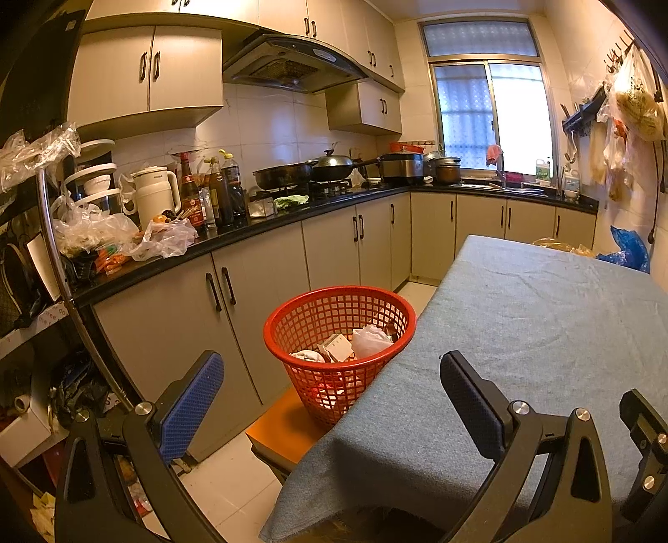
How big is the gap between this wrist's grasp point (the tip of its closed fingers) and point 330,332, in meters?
0.325

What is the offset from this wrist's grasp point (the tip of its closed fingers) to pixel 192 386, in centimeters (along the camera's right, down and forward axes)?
(-5.1, 0.5, -5.3)

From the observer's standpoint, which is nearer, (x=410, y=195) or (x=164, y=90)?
(x=164, y=90)

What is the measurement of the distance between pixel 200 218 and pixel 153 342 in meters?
0.439

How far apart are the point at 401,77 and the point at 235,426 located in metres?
2.806

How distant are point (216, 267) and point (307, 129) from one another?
132.1 centimetres

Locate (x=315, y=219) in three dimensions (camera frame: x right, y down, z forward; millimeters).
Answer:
(-66, -232, 1021)

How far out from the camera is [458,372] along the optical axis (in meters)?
0.087

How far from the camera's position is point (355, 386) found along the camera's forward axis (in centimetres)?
27.9

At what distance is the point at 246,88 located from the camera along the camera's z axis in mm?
1117

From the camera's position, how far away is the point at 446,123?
76.34 inches

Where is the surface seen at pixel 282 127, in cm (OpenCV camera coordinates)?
(-31.0, -94.0, 139.7)

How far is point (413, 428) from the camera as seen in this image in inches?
7.09

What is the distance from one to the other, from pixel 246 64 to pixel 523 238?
6.280 ft

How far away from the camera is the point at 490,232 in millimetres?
1496

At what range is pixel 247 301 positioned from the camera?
824 millimetres

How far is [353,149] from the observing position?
79.40 inches

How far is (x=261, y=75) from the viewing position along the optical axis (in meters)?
1.064

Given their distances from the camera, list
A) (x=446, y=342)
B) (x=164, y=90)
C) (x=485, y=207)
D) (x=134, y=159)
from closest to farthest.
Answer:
(x=446, y=342), (x=164, y=90), (x=134, y=159), (x=485, y=207)

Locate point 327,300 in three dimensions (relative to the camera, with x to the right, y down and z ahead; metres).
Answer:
(-0.007, 0.039, 0.436)

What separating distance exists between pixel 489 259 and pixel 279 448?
0.557 m

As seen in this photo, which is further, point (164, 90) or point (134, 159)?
point (134, 159)

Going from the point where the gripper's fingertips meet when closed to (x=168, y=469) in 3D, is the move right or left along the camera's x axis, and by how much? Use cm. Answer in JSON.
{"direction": "left", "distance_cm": 4.2}

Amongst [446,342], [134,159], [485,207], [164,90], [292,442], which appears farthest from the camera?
[485,207]

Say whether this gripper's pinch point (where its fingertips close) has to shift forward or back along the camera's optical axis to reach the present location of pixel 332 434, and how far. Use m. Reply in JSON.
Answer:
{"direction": "forward", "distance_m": 0.058}

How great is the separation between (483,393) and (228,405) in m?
0.962
